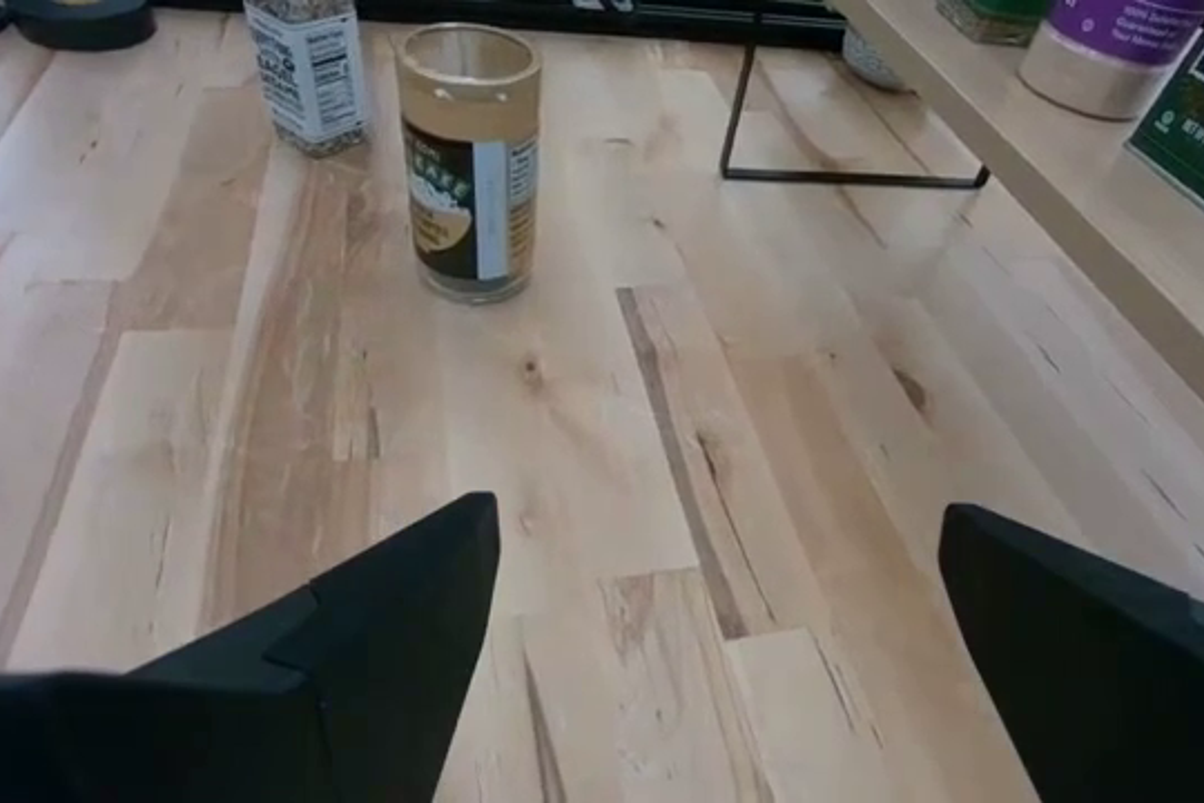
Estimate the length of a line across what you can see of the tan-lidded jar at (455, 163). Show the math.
True size ≈ 5.6 cm
Endpoints: (406, 163), (538, 163)
Size in pixels = 538 - 406 = 132 px
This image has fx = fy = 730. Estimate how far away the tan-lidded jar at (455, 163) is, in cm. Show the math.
Distance from the camera = focal length · true size / size in pixels = 730 · 5.6 / 132 = 31.0 cm
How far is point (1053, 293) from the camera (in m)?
0.45
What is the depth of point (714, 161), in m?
0.49
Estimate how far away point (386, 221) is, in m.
0.39
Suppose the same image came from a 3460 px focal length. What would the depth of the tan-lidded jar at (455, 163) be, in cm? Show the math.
Distance from the camera = focal length · true size / size in pixels = 3460 · 5.6 / 132 = 146.8 cm
